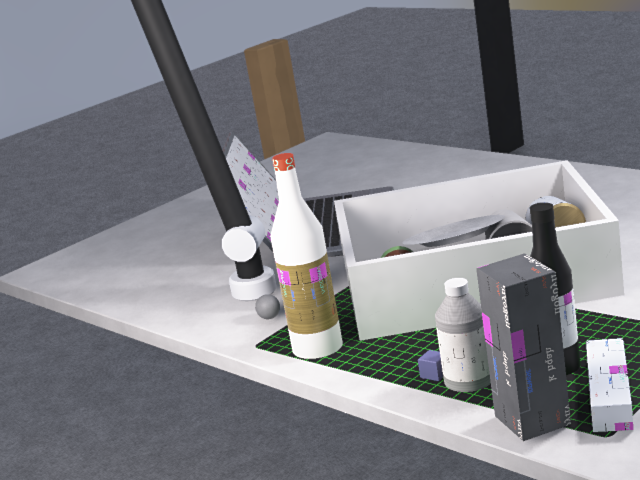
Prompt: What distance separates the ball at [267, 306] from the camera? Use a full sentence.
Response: Relative to the camera, the ball at [267, 306] sits at a depth of 1.89 m.

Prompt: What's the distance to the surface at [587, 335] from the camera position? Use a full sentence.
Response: Measured from the camera, the surface at [587, 335] is 1.68 m away.

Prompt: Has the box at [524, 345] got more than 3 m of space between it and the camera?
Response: nope

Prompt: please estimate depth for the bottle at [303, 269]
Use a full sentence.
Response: Looking through the camera, the bottle at [303, 269] is about 1.70 m away.

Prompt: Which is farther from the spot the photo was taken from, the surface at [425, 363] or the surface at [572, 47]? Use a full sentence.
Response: Given the surface at [425, 363] and the surface at [572, 47], the farther one from the lens is the surface at [572, 47].

